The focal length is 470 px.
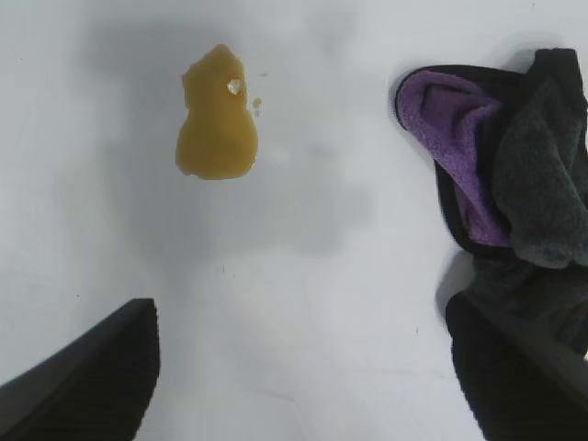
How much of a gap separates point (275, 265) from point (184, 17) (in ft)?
0.525

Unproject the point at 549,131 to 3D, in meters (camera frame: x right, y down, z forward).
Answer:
(0.113, -0.035, 0.212)

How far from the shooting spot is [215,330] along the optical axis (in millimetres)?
286

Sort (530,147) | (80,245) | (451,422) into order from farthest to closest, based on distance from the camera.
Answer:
(80,245)
(451,422)
(530,147)

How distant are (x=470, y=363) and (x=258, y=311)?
189mm

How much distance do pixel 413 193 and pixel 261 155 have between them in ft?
0.297

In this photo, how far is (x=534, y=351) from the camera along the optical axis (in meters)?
0.083

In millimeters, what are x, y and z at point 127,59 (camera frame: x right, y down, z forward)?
(-107, -95, 299)

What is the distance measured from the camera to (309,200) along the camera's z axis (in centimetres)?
27.2

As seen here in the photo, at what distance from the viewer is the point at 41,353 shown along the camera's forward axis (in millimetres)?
313

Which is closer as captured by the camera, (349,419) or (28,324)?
(349,419)

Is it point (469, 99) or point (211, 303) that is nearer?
point (469, 99)

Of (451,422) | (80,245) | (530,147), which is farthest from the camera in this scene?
(80,245)

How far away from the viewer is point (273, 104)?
0.276 m

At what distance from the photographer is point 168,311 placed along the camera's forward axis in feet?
0.960

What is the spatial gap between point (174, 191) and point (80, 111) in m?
0.083

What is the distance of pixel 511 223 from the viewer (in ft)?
0.680

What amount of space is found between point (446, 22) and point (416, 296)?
0.148 meters

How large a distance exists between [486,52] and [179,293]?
0.221 meters

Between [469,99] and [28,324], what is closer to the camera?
[469,99]

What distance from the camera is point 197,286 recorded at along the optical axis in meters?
0.289

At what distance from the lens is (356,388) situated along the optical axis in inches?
10.50

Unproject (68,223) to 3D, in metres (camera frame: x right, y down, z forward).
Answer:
(-0.148, 0.009, 0.308)
